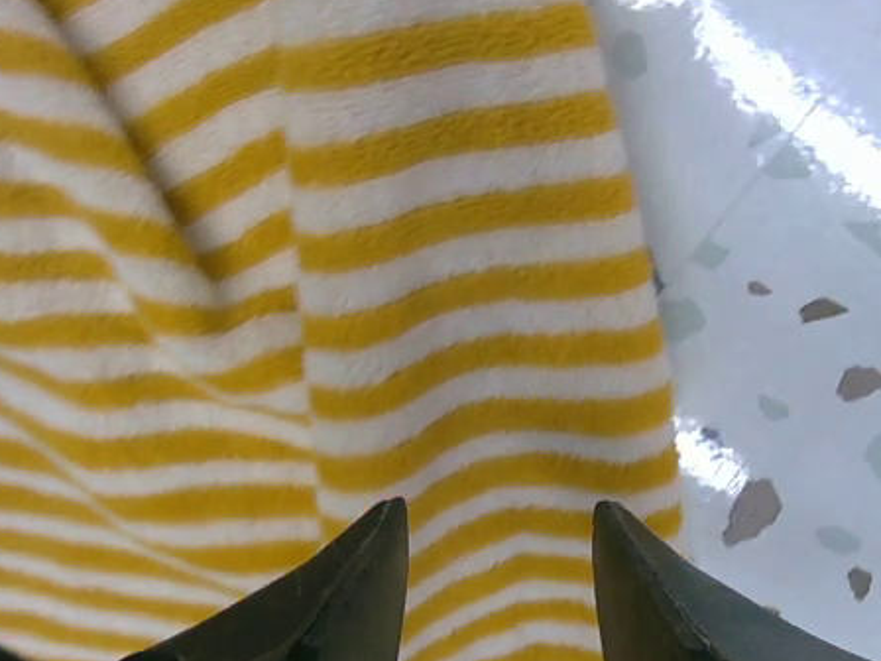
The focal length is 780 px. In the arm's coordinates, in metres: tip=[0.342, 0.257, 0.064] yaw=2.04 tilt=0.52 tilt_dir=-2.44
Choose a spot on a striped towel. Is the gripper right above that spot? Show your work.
Striped towel: at (250, 237)
Where the gripper would land: (520, 448)
Gap right in the image ≈ -0.062 m
Gap up in the image ≈ 0.047 m
Image right, in the arm's axes = (cos(yaw), sin(yaw)) = (cos(2.04), sin(2.04)) = (-0.452, 0.892)
Image up, in the arm's axes = (-sin(yaw), cos(yaw)) = (-0.892, -0.452)
Move = gap right × image right + gap up × image up = -0.062 × (-0.452, 0.892) + 0.047 × (-0.892, -0.452) = (-0.014, -0.077) m
Goal = tip + move = (0.342, 0.257) + (-0.014, -0.077) = (0.328, 0.180) m
Length of the move = √((-0.014)² + (-0.077)²) = 0.078 m
Lined up (within 0.02 m)? 0.078 ≥ 0.02, so no
